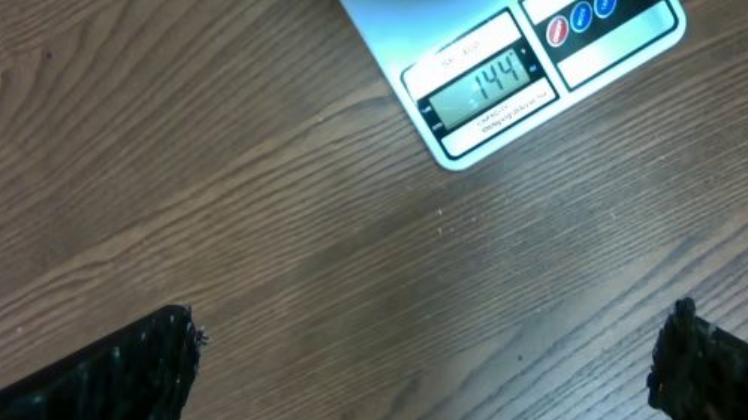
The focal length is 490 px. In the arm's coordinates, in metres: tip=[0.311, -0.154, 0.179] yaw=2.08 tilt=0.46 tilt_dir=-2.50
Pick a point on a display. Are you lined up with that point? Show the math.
Display: at (483, 87)
Where the gripper would land: (453, 220)
Error right in the image: about 0.016 m
Error up in the image: about 0.074 m
Image right, in the arm's axes = (cos(yaw), sin(yaw)) = (cos(2.08), sin(2.08)) = (-0.487, 0.873)
Image up, in the arm's axes = (-sin(yaw), cos(yaw)) = (-0.873, -0.487)
Move = error right * image right + error up * image up = 0.016 * (-0.487, 0.873) + 0.074 * (-0.873, -0.487) = (-0.072, -0.022) m
New position = tip + move = (0.311, -0.154) + (-0.072, -0.022) = (0.239, -0.176) m
Distance to move = sqrt((-0.072)^2 + (-0.022)^2) = 0.075 m
Lined up (within 0.02 m)? 0.075 >= 0.02, so no
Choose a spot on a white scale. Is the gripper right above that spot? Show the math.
White scale: at (494, 51)
Where the gripper would land: (453, 220)
Error right in the image: about 0.021 m
Error up in the image: about 0.093 m
Image right, in the arm's axes = (cos(yaw), sin(yaw)) = (cos(2.08), sin(2.08)) = (-0.487, 0.873)
Image up, in the arm's axes = (-sin(yaw), cos(yaw)) = (-0.873, -0.487)
Move = error right * image right + error up * image up = 0.021 * (-0.487, 0.873) + 0.093 * (-0.873, -0.487) = (-0.091, -0.027) m
New position = tip + move = (0.311, -0.154) + (-0.091, -0.027) = (0.220, -0.181) m
Distance to move = sqrt((-0.091)^2 + (-0.027)^2) = 0.095 m
Lined up (within 0.02 m)? 0.095 >= 0.02, so no
